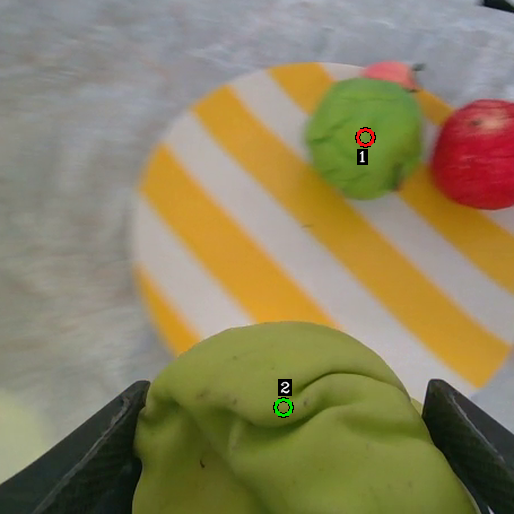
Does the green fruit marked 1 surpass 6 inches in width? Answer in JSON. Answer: {"result": false}
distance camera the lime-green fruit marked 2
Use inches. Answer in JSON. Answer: {"result_in": 2.9}
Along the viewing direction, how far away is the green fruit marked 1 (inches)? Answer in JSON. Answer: {"result_in": 9.4}
